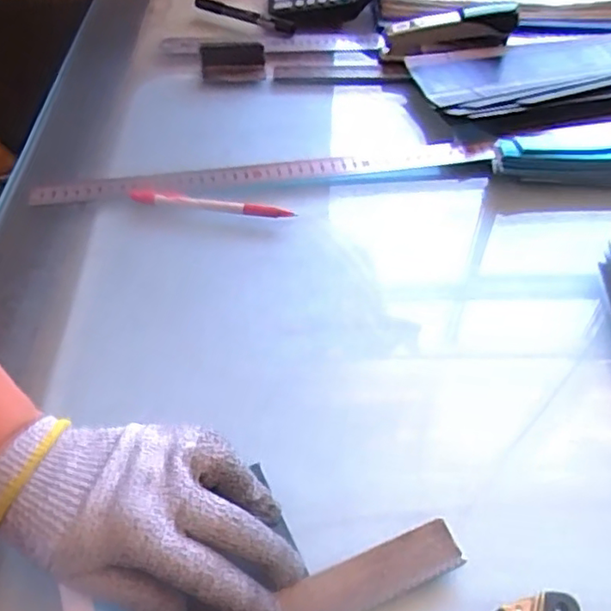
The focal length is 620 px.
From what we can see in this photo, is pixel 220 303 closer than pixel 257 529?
No

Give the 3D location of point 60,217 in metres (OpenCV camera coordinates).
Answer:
(-0.213, -0.077, 0.537)

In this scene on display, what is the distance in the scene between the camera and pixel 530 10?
80.9cm

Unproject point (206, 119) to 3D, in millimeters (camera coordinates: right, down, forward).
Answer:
(-105, -197, 652)

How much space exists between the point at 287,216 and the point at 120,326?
0.557 ft

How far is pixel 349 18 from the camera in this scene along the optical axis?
83.0 cm

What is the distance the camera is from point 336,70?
28.22 inches

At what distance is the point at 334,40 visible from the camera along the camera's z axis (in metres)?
0.75

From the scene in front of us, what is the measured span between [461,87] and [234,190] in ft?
0.93

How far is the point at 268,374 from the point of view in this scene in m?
0.44

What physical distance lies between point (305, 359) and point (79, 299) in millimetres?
185

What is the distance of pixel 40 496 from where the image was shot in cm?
31.8

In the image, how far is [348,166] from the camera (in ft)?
1.89

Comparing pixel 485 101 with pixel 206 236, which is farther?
pixel 485 101

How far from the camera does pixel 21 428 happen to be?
1.094 ft

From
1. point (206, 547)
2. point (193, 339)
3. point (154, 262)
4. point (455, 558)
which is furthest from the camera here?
point (154, 262)

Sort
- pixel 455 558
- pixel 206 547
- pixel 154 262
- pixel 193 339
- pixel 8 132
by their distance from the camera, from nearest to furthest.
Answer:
pixel 206 547 → pixel 455 558 → pixel 193 339 → pixel 154 262 → pixel 8 132

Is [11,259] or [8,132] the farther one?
[8,132]

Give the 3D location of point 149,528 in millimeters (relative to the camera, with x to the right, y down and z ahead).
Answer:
(-78, 111, 307)

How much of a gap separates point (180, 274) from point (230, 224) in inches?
2.77

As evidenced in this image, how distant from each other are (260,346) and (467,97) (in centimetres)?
38.5

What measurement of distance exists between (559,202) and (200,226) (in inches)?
13.52

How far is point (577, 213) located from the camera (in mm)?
603
